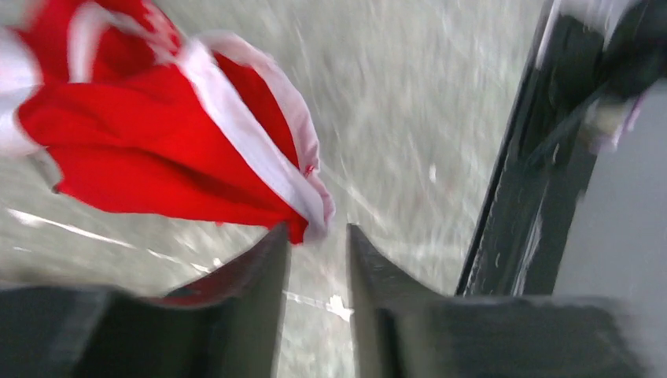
In this image, the depth of pixel (196, 250) is roughly 32 cm.
In this image, the depth of pixel (449, 339) is roughly 3 cm.
In this image, the depth of pixel (52, 193) is roughly 30 cm.
In this image, the depth of pixel (400, 61) is roughly 37 cm.
In this image, the depth of pixel (246, 354) is roughly 7 cm.
In this image, the depth of pixel (38, 209) is roughly 29 cm.
